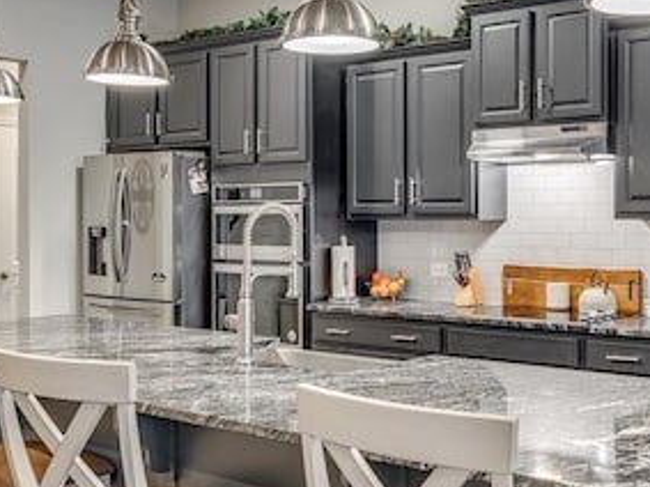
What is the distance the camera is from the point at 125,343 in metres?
3.46

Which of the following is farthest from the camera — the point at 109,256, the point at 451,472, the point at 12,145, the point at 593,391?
the point at 12,145

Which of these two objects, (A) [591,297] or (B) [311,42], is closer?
(B) [311,42]

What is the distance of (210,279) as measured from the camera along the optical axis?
18.9 ft

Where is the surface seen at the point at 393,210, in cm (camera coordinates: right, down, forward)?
(38, -18, 515)

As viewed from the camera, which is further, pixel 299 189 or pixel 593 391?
pixel 299 189

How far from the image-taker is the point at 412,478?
2.08 meters

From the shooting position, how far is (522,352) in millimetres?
4233

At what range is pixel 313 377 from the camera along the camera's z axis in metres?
2.66

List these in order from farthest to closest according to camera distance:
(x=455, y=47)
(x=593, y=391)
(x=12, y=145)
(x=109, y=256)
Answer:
(x=12, y=145), (x=109, y=256), (x=455, y=47), (x=593, y=391)

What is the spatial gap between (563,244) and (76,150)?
10.5 ft

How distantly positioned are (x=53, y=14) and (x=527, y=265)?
3288mm

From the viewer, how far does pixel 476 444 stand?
1413 millimetres

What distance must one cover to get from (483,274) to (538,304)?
0.41m

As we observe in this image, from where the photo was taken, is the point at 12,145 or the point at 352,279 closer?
the point at 352,279

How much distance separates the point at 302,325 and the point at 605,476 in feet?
11.8

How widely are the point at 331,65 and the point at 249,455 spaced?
3.27m

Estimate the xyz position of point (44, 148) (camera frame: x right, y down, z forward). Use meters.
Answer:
(-1.73, -0.60, 6.02)

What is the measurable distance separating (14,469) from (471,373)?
123 cm

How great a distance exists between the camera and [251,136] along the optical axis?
5.58 metres

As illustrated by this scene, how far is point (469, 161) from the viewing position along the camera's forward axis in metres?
4.84

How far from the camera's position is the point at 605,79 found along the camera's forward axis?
4.22m

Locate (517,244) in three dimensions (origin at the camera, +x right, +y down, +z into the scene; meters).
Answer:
(1.03, 0.01, 5.02)
